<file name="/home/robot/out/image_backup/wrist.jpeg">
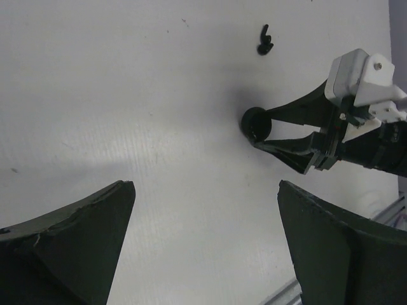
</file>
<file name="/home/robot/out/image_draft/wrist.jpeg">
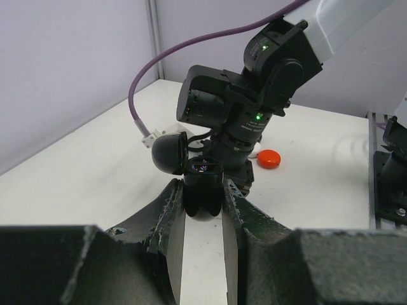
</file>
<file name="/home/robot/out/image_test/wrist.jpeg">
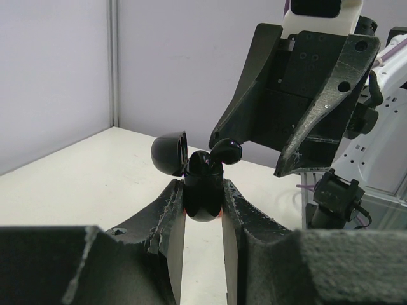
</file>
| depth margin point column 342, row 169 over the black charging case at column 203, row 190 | 36.1 centimeters |
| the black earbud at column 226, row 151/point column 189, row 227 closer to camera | the black earbud at column 226, row 151 |
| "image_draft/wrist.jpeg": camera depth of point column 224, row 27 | 77.0 centimeters |
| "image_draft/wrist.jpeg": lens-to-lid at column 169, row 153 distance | 12.4 centimeters |
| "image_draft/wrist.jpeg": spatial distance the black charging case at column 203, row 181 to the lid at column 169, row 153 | 2.2 centimeters |
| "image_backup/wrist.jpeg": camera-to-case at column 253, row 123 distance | 34.4 centimeters |
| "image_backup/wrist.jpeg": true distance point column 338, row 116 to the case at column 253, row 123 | 11.5 centimeters |
